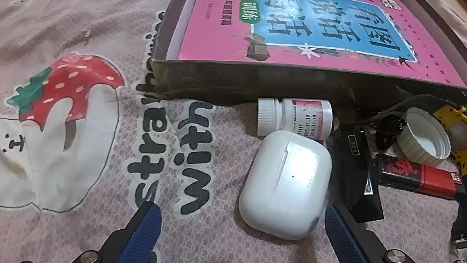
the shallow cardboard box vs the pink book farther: the pink book
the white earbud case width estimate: 4 cm
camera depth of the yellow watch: 15 cm
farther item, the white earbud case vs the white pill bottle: the white pill bottle
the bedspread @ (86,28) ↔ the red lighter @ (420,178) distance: 32 cm
